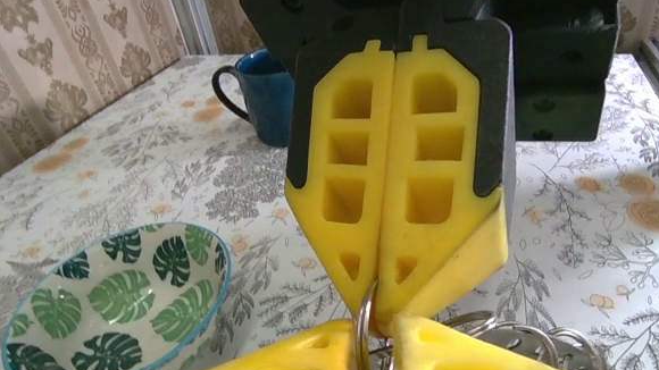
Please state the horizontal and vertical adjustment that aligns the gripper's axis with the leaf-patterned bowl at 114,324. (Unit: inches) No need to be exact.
left: 7 inches; down: 6 inches
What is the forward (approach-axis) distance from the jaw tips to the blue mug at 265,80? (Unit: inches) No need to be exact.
about 14 inches
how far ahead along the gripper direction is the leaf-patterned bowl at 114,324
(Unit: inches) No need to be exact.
about 6 inches
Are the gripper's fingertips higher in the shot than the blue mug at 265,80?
no
